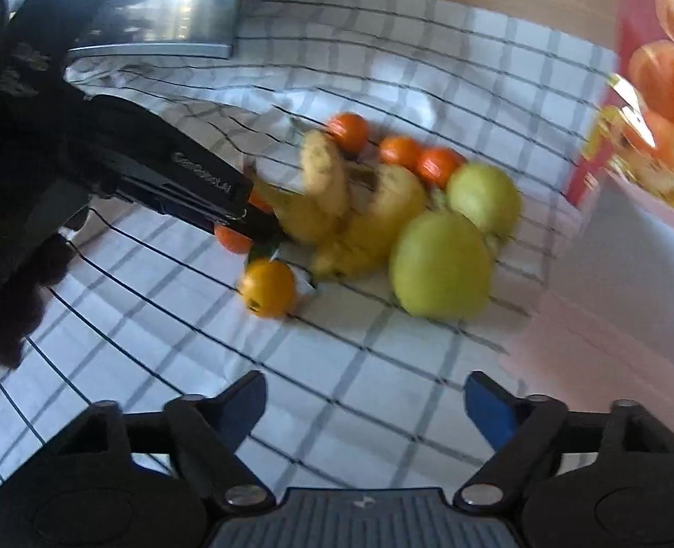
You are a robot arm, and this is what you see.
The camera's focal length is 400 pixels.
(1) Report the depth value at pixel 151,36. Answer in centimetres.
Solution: 40.2 centimetres.
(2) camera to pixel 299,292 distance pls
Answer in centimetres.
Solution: 25.8 centimetres.
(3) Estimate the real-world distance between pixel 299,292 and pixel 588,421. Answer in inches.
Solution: 7.9 inches.
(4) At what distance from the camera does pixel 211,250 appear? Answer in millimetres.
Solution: 285 millimetres.
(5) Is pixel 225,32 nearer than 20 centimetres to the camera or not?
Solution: No.
